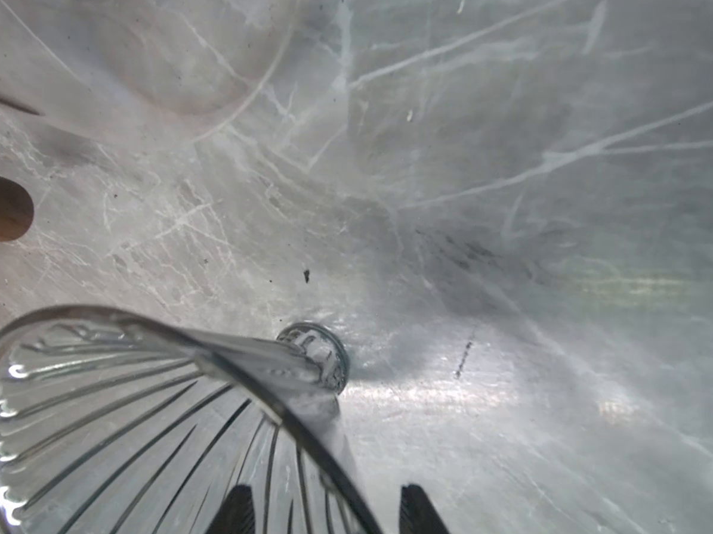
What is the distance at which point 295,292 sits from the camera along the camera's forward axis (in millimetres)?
151

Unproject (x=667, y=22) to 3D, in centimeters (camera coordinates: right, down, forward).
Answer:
(7.4, -5.5, 10.2)

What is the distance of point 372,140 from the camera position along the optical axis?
0.129 metres

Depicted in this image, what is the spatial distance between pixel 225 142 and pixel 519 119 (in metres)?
0.097

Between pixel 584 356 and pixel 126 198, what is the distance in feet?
0.583

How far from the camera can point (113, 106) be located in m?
0.154

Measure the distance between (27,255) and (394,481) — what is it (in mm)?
200

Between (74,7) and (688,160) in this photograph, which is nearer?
(688,160)

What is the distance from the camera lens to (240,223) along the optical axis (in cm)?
15.0

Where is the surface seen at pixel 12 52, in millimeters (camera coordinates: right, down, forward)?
(-145, -84, 162)

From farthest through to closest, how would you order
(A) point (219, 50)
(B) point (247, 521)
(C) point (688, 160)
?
1. (A) point (219, 50)
2. (C) point (688, 160)
3. (B) point (247, 521)

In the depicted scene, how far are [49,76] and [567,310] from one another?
8.32 inches

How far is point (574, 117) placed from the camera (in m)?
0.112

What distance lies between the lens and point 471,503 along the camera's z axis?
152 mm

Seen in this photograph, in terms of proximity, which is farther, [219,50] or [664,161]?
[219,50]

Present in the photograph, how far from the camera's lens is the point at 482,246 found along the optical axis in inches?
5.01

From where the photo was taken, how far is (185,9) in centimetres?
13.6

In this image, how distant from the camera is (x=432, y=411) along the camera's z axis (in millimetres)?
147

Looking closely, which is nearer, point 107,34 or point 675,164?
point 675,164

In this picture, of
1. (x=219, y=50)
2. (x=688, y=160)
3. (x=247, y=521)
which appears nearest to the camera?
(x=247, y=521)

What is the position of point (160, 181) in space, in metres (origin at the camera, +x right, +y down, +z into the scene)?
(-0.079, -0.032, 0.156)

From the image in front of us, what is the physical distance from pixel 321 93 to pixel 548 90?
0.215 feet

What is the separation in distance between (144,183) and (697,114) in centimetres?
17.8
